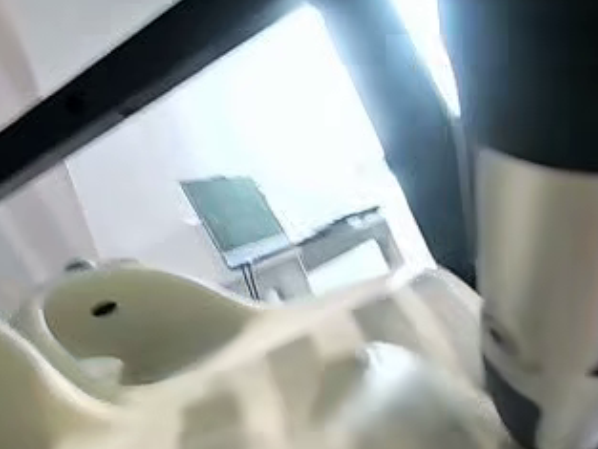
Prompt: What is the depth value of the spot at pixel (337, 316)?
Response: 13.3 cm.

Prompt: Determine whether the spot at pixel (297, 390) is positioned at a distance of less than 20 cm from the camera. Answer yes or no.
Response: Yes.

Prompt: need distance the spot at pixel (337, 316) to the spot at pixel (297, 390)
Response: 2.4 cm.

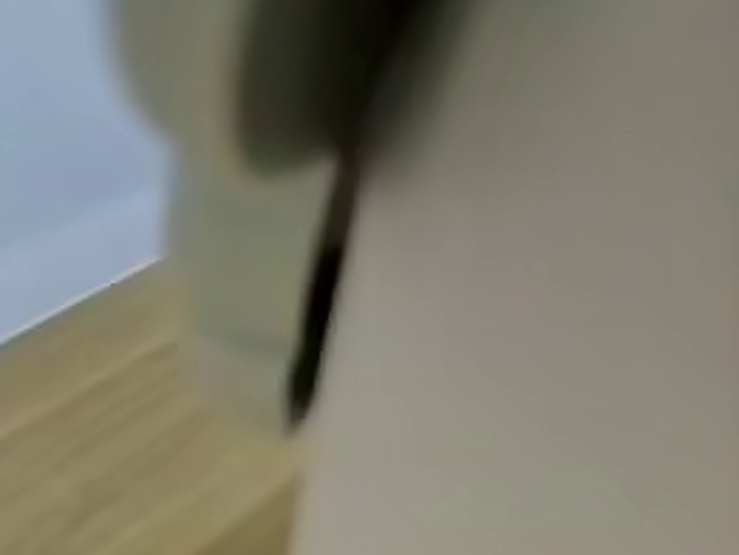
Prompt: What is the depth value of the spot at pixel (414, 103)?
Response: 6.8 cm.

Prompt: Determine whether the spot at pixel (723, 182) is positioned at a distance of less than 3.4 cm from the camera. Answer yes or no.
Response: No.

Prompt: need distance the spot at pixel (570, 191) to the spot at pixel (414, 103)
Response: 1.5 cm.

